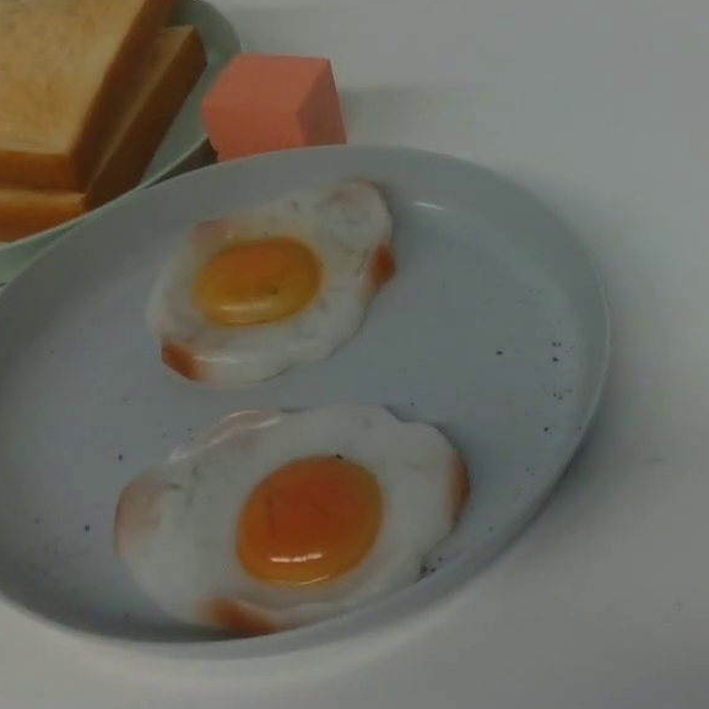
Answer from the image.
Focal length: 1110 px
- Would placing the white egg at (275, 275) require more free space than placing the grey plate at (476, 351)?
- no
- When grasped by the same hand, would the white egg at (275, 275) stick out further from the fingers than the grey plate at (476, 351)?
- no
